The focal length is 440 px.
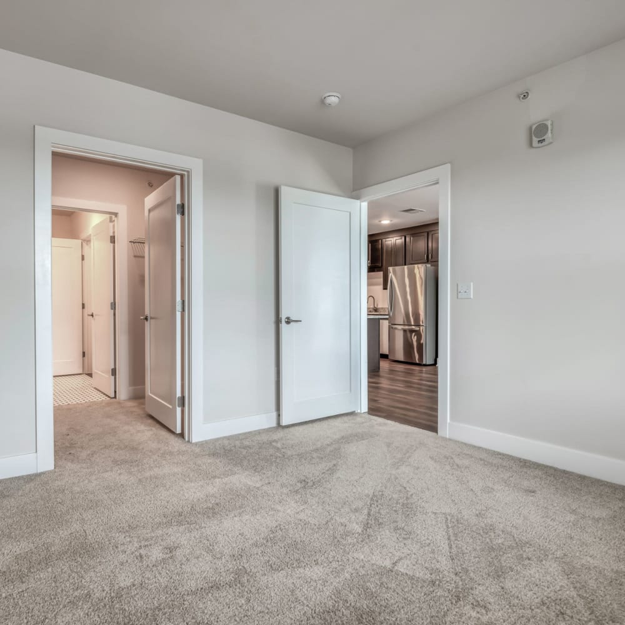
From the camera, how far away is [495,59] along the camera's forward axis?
2670 millimetres

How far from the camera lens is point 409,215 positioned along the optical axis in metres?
7.12

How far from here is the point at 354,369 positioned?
413 cm

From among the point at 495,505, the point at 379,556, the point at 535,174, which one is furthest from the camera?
the point at 535,174

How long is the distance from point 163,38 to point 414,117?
197 centimetres

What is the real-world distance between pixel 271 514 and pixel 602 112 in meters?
2.89

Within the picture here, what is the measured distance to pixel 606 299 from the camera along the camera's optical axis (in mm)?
2545

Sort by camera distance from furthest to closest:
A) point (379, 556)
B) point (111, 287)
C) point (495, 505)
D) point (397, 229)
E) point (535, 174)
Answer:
point (397, 229)
point (111, 287)
point (535, 174)
point (495, 505)
point (379, 556)

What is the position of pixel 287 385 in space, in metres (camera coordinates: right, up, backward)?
(-0.21, -0.61, -3.67)

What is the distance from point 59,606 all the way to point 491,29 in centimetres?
323

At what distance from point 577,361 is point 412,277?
16.4 feet

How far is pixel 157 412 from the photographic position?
3863mm

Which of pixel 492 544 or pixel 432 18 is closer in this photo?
pixel 492 544

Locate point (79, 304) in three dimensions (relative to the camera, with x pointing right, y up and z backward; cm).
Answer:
(-363, 12, -684)

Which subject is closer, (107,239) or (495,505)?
(495,505)

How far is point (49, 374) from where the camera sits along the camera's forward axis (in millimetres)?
2713

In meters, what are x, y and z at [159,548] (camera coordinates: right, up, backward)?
(-0.64, -0.98, -1.83)

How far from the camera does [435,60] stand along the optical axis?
2691 mm

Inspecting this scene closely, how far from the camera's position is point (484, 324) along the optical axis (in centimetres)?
316

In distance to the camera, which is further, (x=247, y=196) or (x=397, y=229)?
(x=397, y=229)

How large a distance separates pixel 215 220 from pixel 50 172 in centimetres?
112

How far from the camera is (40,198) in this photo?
8.71 feet

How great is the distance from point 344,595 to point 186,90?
124 inches
